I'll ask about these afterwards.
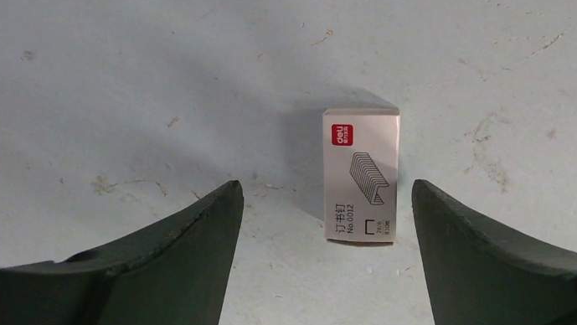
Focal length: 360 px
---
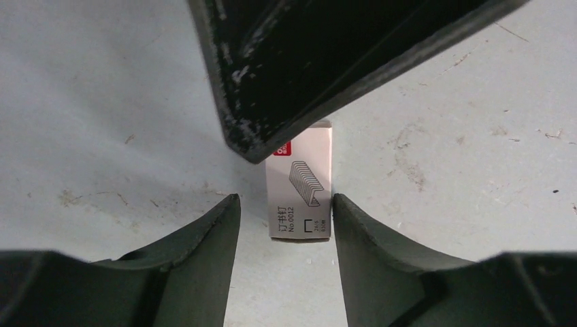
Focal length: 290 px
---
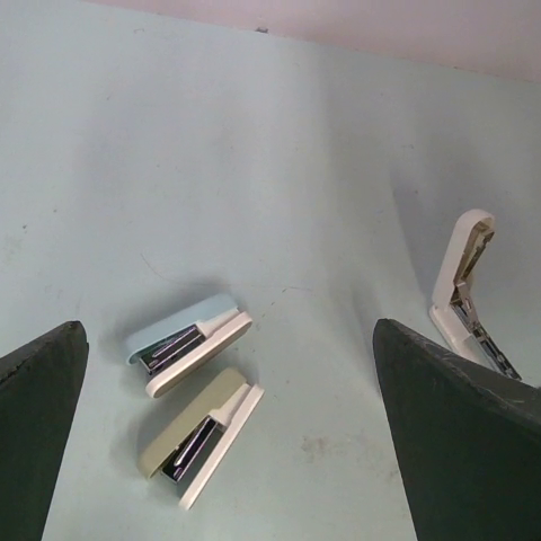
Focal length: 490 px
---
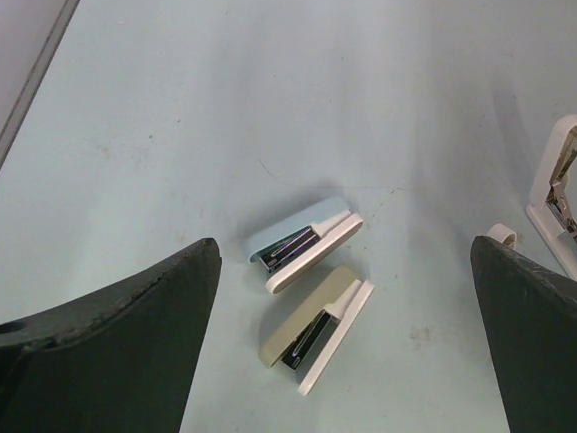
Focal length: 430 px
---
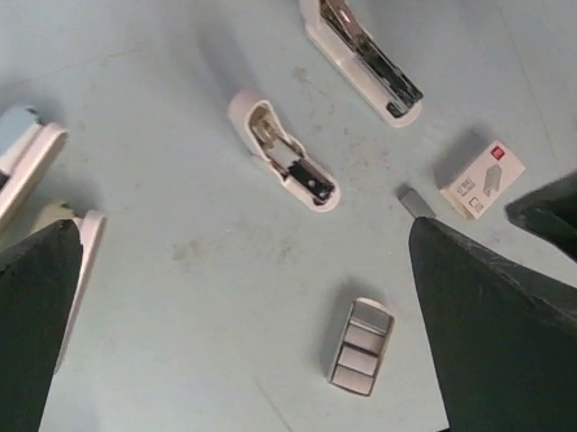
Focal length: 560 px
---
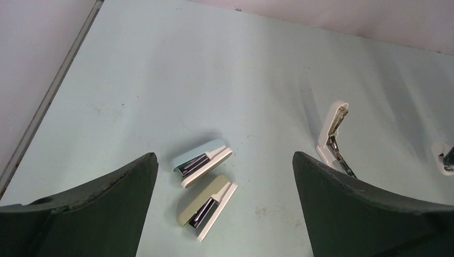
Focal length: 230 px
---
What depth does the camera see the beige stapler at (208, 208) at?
13.9 inches
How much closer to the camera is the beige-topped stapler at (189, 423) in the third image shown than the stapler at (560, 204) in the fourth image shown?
2.4 inches
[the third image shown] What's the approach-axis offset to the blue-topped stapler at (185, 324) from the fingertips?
5.4 inches
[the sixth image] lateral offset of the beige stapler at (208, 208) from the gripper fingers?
left: 1.1 inches
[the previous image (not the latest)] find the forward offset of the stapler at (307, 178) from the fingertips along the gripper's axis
5.9 inches
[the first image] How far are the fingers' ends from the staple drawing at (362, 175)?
0.6 inches
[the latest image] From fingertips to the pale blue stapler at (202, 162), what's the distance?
9.6 inches
